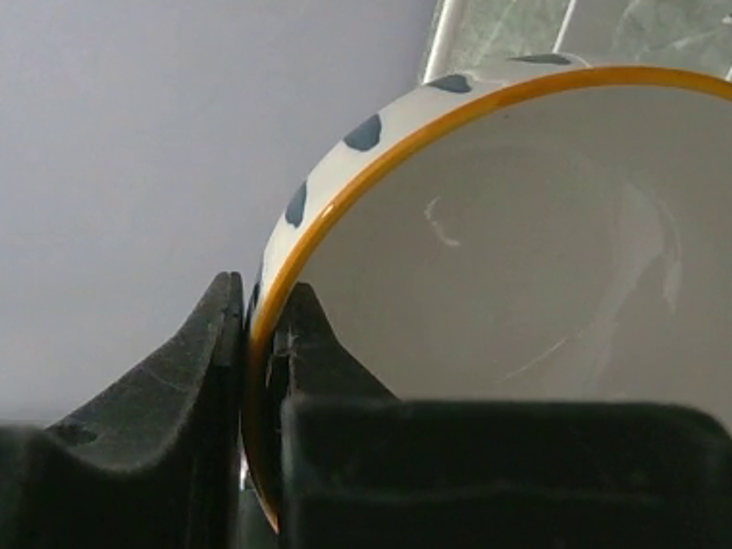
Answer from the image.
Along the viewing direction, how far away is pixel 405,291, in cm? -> Somewhere near 16.6 centimeters.
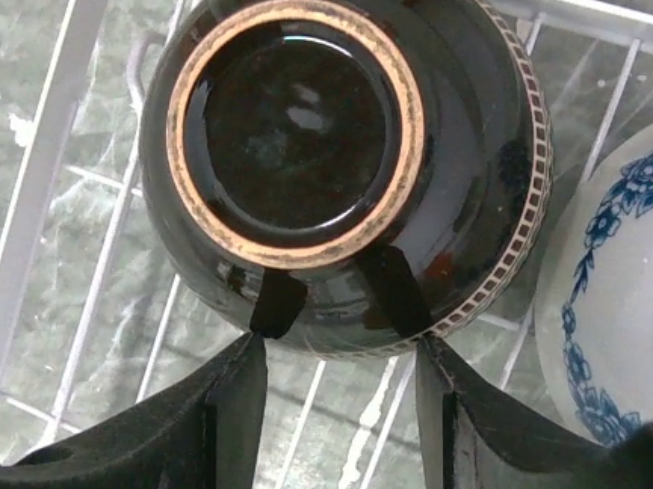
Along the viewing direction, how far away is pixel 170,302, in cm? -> Somewhere near 24.3 centimeters.
